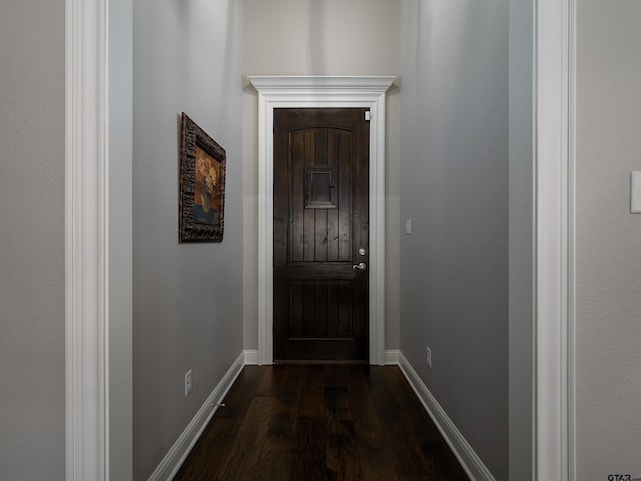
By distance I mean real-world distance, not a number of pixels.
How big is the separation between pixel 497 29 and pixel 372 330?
2.48 metres

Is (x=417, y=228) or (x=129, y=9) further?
(x=417, y=228)

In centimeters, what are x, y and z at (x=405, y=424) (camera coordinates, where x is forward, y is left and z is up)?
(222, -51, -111)

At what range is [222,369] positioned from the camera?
8.71ft

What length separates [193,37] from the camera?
2.10m

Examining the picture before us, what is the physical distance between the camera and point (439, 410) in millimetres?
2178

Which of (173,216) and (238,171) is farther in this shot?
(238,171)

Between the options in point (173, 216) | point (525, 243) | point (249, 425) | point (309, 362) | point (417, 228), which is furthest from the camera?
point (309, 362)

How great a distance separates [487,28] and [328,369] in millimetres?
2661

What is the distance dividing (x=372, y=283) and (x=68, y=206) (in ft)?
8.78

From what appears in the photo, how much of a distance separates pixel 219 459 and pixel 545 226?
1.81 m

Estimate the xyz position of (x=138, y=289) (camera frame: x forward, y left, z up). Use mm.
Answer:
(1446, 716, -191)

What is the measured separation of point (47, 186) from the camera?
93 cm

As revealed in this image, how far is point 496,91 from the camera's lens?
151cm

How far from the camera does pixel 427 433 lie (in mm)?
2113

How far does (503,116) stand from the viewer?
1.45 m

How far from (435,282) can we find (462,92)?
1.12m

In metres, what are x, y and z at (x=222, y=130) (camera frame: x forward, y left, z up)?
(2.66, 0.71, 0.79)

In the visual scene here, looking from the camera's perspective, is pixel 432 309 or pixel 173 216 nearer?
pixel 173 216

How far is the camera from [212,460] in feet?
6.05

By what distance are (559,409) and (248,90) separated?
323 centimetres

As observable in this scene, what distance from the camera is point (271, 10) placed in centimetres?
331

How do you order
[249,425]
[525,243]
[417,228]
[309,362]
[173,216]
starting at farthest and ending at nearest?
1. [309,362]
2. [417,228]
3. [249,425]
4. [173,216]
5. [525,243]
